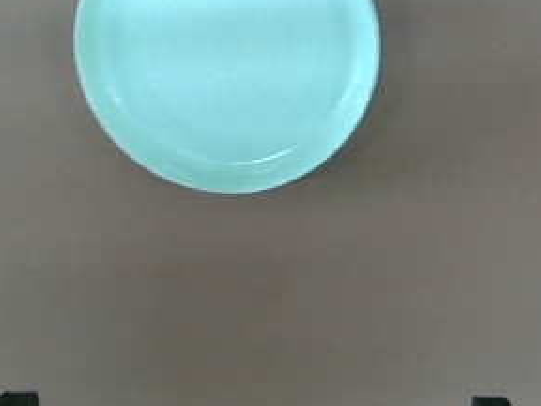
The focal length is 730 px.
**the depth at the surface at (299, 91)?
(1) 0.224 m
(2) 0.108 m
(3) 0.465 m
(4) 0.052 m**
3

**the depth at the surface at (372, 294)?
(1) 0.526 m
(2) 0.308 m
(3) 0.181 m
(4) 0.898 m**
1

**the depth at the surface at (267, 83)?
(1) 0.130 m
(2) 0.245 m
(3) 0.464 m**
3

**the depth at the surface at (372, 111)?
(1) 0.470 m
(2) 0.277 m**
1

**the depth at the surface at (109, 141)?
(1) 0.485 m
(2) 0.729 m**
1

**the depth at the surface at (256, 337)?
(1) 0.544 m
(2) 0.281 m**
1

